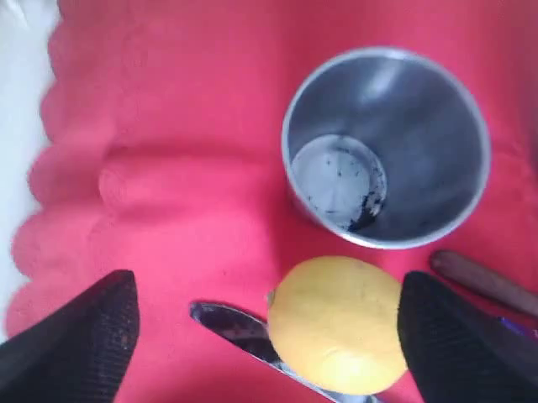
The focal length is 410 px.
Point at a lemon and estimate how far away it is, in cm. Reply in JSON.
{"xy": [336, 323], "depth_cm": 16.5}
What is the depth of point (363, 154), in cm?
23.0
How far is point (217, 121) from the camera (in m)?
0.23
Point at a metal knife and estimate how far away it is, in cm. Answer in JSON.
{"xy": [231, 323], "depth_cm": 20.9}
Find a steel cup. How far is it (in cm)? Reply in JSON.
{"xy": [387, 143], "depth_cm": 21.7}
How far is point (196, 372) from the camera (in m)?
0.20
